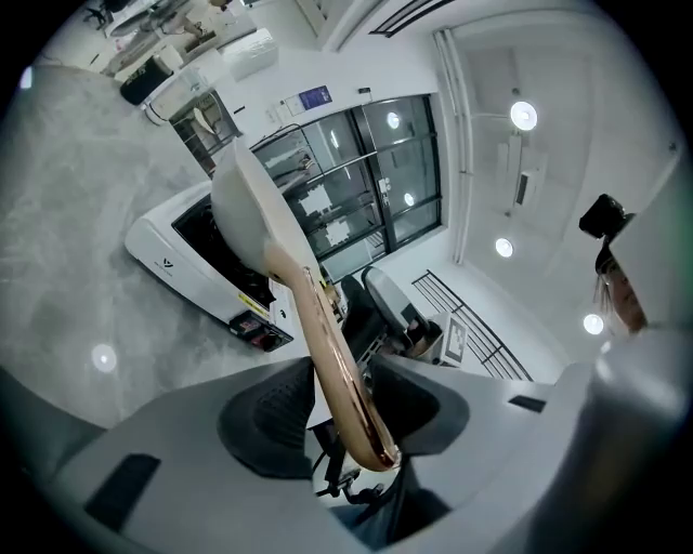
Between the surface at (308, 173) and the surface at (363, 173), what's closest to the camera?
=> surface at (308, 173)
Please report the distance between the lens and the surface at (275, 345). (Unit: meters) Number only.
=> 0.28
Work out how far the surface at (430, 308) is from the camera's viewpoint. (Unit: meters) Number only.
=> 4.07
Give me the range from the camera to the surface at (378, 201). (Unit: meters) Number only.
=> 3.26
Work out how far the surface at (400, 229) is from the camera's viewpoint. (Unit: meters) Number only.
=> 4.03
